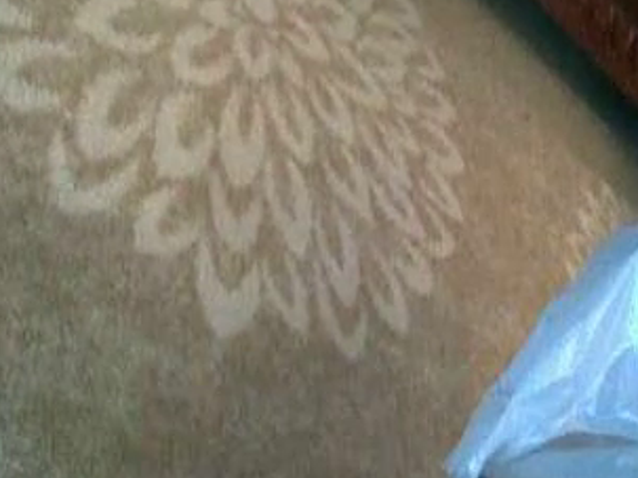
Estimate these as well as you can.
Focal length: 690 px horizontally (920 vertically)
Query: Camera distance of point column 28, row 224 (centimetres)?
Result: Looks like 38.3 cm.
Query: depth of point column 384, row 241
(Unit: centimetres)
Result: Somewhere near 54.8 cm.
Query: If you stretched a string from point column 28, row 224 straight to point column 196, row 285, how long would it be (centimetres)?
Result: Looks like 9.2 cm.
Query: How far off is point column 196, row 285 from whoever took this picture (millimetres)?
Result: Point column 196, row 285 sits about 428 mm away.
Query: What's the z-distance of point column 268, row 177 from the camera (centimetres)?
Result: Looks like 49.7 cm.
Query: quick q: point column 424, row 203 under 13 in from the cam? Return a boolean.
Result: False
